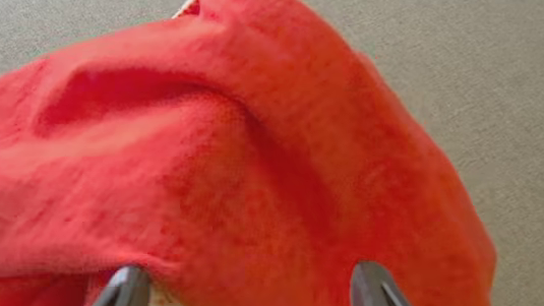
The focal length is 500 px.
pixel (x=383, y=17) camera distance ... 15.7 in
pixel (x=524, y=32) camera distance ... 16.9 in
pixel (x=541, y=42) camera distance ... 16.8 in
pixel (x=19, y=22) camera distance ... 13.2 in
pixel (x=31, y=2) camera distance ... 13.8 in
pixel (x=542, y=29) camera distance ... 17.2 in
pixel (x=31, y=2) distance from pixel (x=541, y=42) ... 15.6 in
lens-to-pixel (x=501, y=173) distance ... 13.5 in
